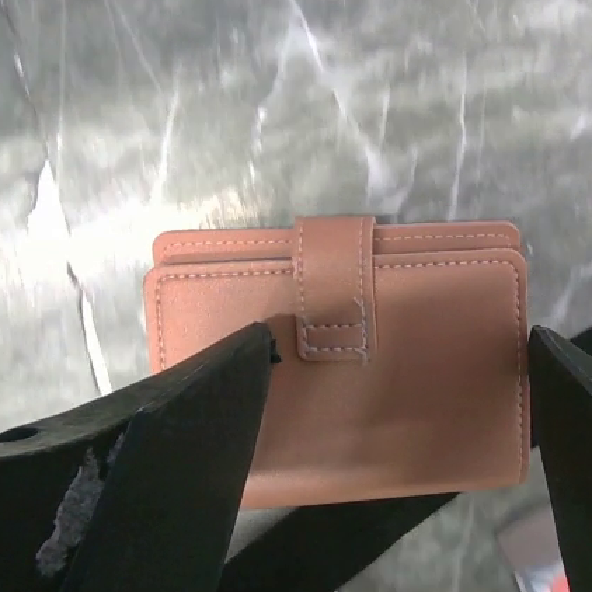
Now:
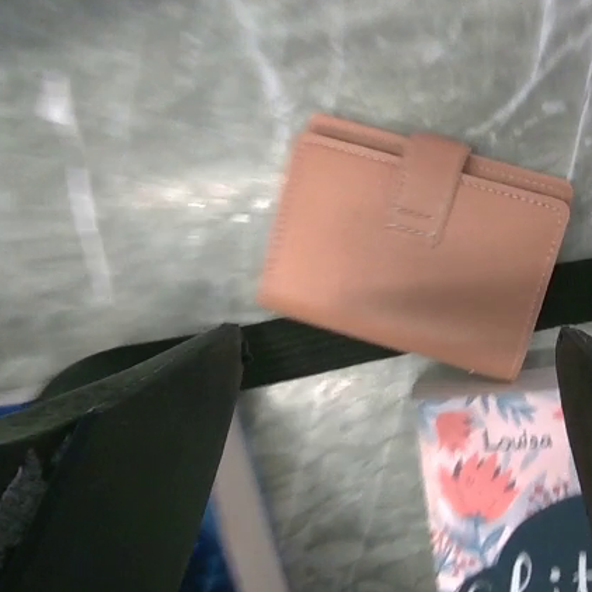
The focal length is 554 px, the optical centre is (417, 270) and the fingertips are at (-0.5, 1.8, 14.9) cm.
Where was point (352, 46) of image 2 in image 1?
[481, 119]
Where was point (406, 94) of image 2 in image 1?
[550, 175]
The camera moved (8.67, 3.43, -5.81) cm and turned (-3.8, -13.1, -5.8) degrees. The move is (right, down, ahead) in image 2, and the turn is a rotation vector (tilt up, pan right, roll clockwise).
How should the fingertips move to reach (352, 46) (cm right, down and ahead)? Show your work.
Same point in image 1: (481, 119)
Lens distortion: small
With the camera's turn undone = (481, 119) rotated by (3.8, 13.1, 5.8) degrees = (637, 83)
Disparity in x = 637 - 352 = 285 px
Pixels from centre = 637 - 417 = 220 px
Depth = (focal length * move right - pixels from centre * move ahead) / disparity = (554 * 8.67 - 220 * (-5.81)) / 285 = (4803.18 - (-1278.2)) / 285 = 6081.38 / 285 = 21.3 cm
Right of the camera = (x - centre x) * depth / focal length = (352 - 417) * 21.3 / 554 = -2.5 cm
Down from the camera = (y - centre y) * depth / focal length = (46 - 270) * 21.3 / 554 = -8.6 cm
Offset = (right, down, depth) - fingertips = (-2.5, -8.6, 21.3) - (-0.5, 1.8, 14.9) = (-2.0, -10.4, 6.4) cm
Between the fingers? no
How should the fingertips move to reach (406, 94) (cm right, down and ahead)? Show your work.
Same point in image 1: (550, 175)
Lens distortion: small
With the camera's turn undone = (550, 175) rotated by (3.8, 13.1, 5.8) degrees = (710, 149)
Disparity in x = 710 - 406 = 304 px
Pixels from centre = 710 - 417 = 293 px
Depth = (focal length * move right - pixels from centre * move ahead) / disparity = (554 * 8.67 - 293 * (-5.81)) / 304 = (4803.18 - (-1702.33)) / 304 = 6505.51 / 304 = 21.4 cm
Right of the camera = (x - centre x) * depth / focal length = (406 - 417) * 21.4 / 554 = -0.4 cm
Down from the camera = (y - centre y) * depth / focal length = (94 - 270) * 21.4 / 554 = -6.8 cm
Offset = (right, down, depth) - fingertips = (-0.4, -6.8, 21.4) - (-0.5, 1.8, 14.9) = (0.1, -8.6, 6.5) cm
Between the fingers? no
